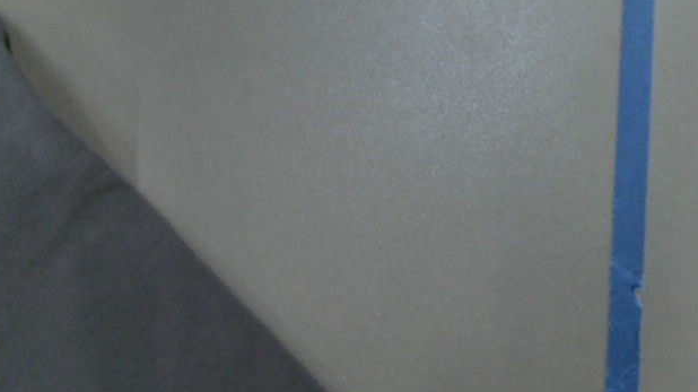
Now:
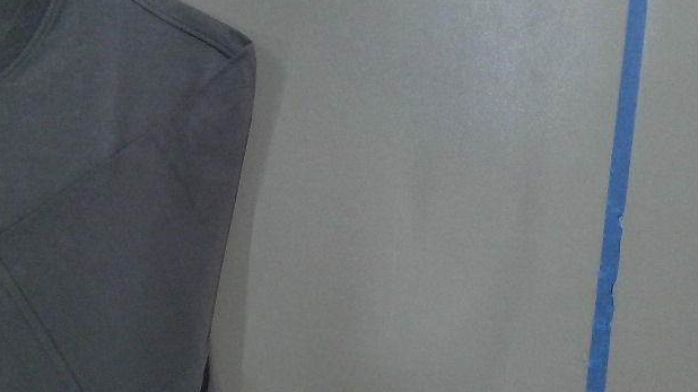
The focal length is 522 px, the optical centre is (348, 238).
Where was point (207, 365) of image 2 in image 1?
out of view
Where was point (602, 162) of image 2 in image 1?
[597, 191]
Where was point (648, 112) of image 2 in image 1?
[671, 101]
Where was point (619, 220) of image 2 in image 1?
[634, 295]
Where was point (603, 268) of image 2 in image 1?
[611, 382]
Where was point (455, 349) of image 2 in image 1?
out of view
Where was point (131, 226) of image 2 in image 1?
out of view
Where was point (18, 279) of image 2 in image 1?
out of view
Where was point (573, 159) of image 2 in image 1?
[546, 189]
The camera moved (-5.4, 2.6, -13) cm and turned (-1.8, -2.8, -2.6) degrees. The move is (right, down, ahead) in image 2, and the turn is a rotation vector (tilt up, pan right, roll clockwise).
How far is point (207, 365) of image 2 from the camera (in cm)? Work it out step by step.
Match in image 1: out of view, so can't triangulate
Depth by eye ~ 30.0 cm
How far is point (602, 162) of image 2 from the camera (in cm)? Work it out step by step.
Match in image 1: (597, 191)
Lens distortion: small
With the camera's turn undone = (597, 191) rotated by (1.8, 2.8, 2.6) degrees = (632, 185)
Parallax in x = 632 - 602 = 30 px
Pixels from centre = 632 - 348 = 284 px
Depth = (focal length * move right - pixels from centre * move ahead) / parallax = (522 * (-5.4) - 284 * (-13)) / 30 = (-2818.8 - (-3692)) / 30 = 873.2 / 30 = 29.1 cm
